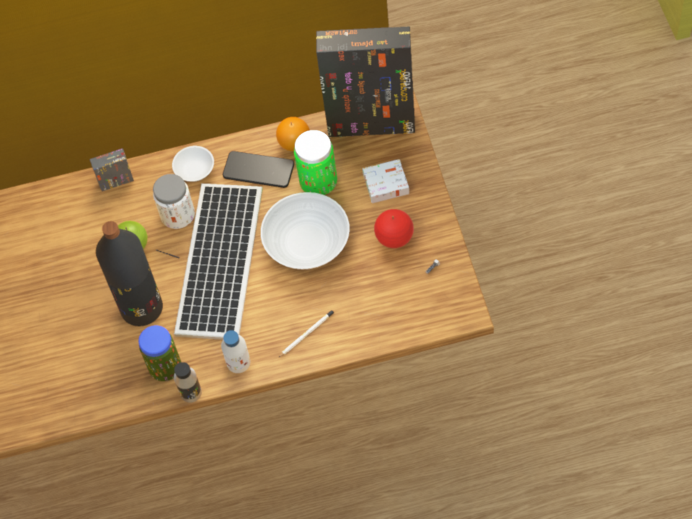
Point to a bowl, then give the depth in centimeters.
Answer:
(305,231), 310.7 centimeters

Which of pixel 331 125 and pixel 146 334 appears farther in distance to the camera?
pixel 331 125

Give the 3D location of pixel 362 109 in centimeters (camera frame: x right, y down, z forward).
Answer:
(3.4, -31.4, 313.7)

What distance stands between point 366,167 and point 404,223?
189mm

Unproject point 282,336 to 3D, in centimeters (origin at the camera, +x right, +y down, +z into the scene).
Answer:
(-12.6, 15.4, 299.2)

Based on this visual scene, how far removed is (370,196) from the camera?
3.136 meters

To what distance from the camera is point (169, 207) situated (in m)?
3.057

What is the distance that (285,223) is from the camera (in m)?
3.110

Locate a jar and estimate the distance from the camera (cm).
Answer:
(315, 162), 304.2 cm

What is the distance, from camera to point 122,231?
9.222 feet

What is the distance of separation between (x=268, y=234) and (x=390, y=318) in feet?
1.020

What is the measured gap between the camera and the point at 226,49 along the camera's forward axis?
342.6cm

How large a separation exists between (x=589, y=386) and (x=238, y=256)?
1.121 metres

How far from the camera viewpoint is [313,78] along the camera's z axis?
359.5cm

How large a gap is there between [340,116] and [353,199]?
178 mm

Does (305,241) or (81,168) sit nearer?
(305,241)

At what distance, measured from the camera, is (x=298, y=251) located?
308.4 centimetres

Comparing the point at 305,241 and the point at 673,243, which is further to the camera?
the point at 673,243

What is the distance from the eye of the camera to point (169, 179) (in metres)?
3.067
